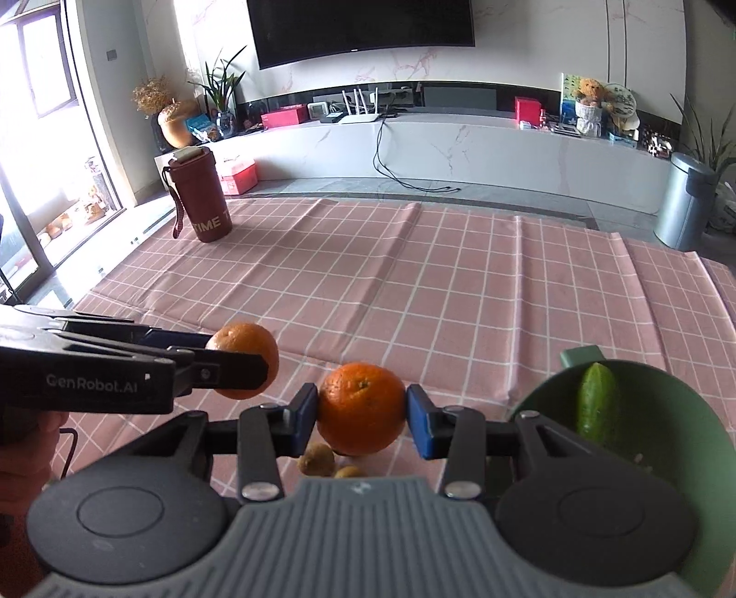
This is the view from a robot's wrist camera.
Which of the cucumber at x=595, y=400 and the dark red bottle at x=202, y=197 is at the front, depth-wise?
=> The cucumber.
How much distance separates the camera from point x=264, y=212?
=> 62.4cm.
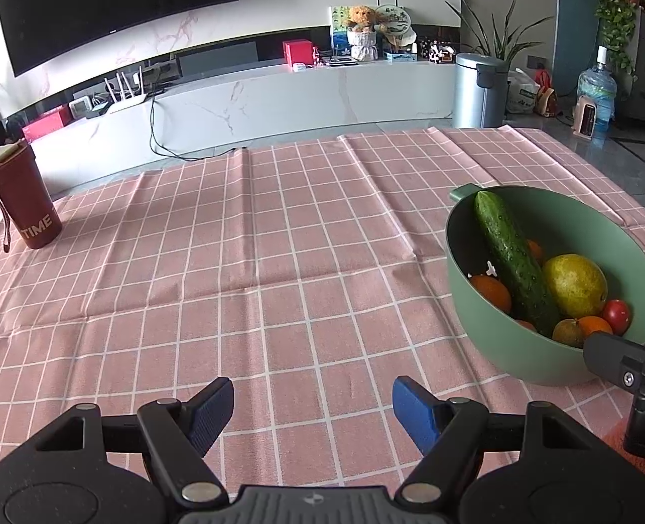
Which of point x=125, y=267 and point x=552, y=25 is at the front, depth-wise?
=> Point x=125, y=267.
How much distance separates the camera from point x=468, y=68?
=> 141.5cm.
